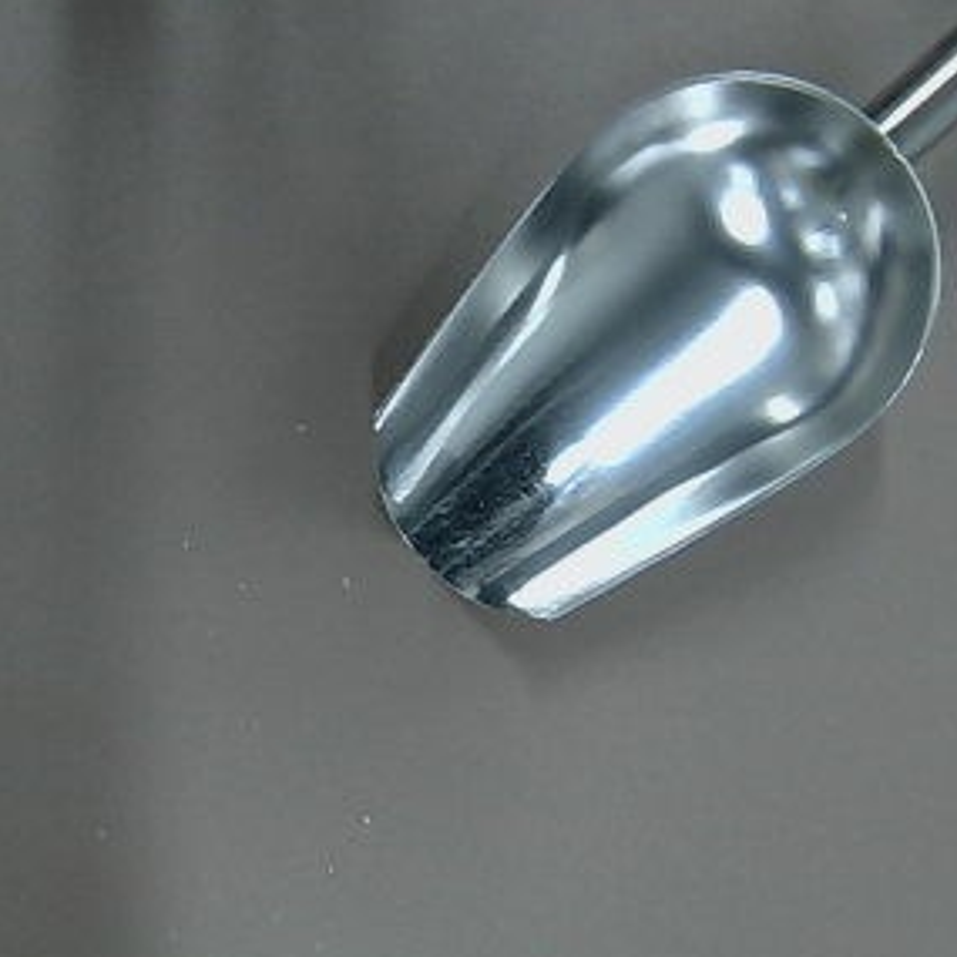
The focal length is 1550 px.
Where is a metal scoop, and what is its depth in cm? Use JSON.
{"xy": [700, 313], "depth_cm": 38.6}
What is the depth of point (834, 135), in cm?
37.4
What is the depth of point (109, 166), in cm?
41.3
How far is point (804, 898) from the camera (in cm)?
40.6
